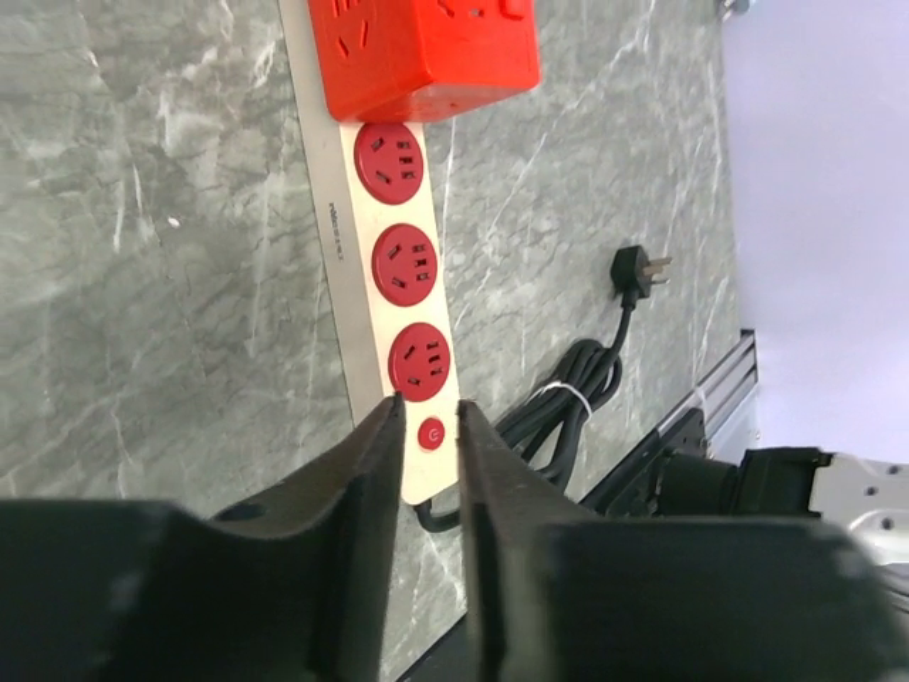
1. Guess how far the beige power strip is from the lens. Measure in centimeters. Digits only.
23.0
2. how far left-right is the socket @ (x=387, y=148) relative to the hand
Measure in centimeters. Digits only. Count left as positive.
2.4
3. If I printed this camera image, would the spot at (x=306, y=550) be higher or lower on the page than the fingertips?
lower
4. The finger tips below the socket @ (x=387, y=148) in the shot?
yes
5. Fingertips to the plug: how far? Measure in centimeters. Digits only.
31.4
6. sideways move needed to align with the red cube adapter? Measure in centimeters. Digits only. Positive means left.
1.3
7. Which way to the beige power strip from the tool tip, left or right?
left
